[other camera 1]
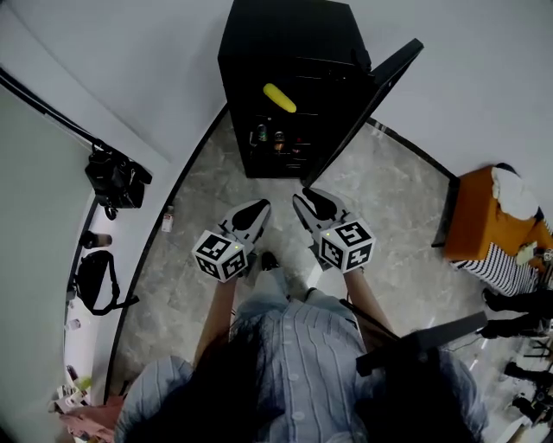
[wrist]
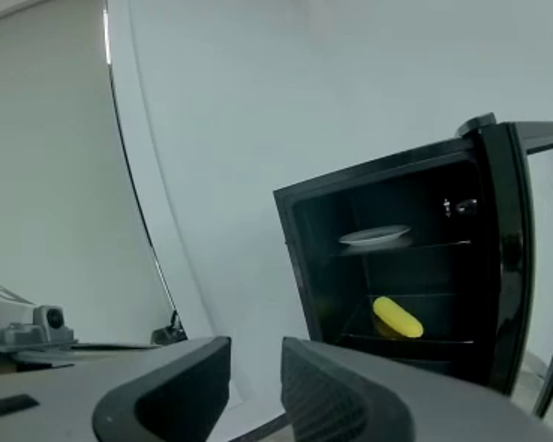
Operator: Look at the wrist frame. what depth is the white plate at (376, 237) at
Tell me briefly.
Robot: It's 51.7 cm away.
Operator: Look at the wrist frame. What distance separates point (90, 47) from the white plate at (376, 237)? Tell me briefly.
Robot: Roughly 152.9 cm.
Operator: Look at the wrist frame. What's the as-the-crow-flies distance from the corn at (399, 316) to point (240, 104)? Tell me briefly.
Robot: About 89.8 cm apart.
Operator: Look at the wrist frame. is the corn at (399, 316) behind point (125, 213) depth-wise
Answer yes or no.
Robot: no
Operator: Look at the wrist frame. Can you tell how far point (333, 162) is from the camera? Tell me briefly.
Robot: Roughly 101.9 cm from the viewpoint.
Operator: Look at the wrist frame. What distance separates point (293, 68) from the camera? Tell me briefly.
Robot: Estimated at 96.2 cm.
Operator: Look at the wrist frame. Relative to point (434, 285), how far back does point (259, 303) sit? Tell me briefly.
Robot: Around 26.4 cm, I think.
